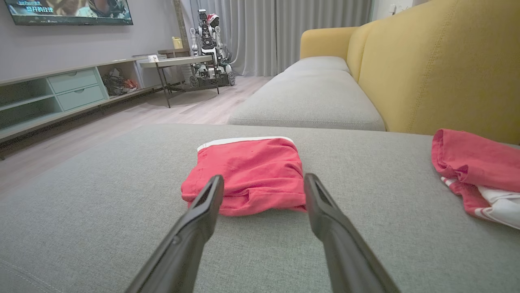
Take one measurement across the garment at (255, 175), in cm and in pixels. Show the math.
True span: about 15.5 cm
Endpoints: (185, 180), (302, 172)
Apparent span = sqrt((302 - 185)^2 + (180 - 172)^2) = 117 px
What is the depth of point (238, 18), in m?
3.500
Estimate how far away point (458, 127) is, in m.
0.504
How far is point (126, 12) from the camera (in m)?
2.379
